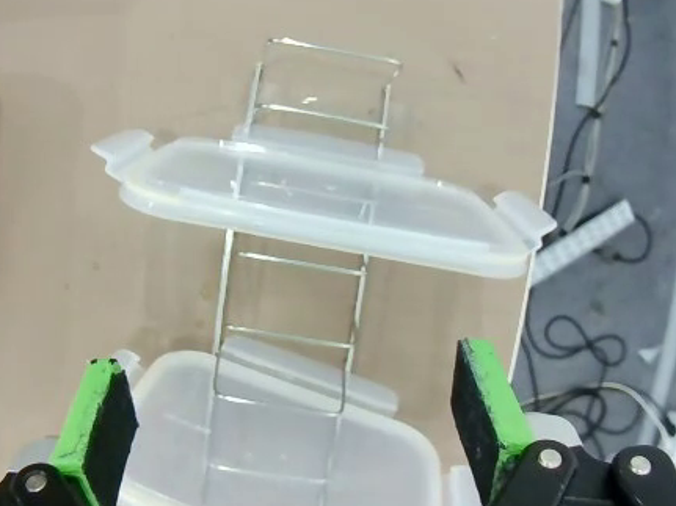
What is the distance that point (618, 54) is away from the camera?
1.294 meters

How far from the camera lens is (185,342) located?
0.376 meters

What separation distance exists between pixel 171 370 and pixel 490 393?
0.885 ft

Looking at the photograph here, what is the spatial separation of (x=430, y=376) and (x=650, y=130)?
1271 millimetres

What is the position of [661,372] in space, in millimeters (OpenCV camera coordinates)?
(916, 339, 1415)

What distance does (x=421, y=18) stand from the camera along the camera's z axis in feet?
1.187

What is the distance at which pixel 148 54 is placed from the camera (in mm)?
349

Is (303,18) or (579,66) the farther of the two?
(579,66)

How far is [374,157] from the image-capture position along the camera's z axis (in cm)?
36.8

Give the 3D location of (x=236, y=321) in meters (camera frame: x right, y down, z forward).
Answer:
(-0.068, 0.046, 0.377)

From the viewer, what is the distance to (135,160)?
25.1 cm

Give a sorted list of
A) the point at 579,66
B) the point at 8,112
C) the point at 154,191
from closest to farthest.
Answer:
the point at 154,191, the point at 8,112, the point at 579,66

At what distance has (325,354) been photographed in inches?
15.15

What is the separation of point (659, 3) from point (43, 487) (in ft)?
5.528

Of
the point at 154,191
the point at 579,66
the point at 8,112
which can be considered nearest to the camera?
the point at 154,191

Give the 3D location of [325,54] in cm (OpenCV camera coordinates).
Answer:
(-0.7, -13.1, 36.0)

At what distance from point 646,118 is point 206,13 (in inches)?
52.84

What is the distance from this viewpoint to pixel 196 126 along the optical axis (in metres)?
0.359

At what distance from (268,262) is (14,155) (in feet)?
0.639

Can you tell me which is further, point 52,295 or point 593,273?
point 593,273

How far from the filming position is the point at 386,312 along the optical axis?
0.385 metres

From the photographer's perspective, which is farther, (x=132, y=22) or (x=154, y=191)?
(x=132, y=22)

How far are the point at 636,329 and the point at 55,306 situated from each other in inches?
57.42
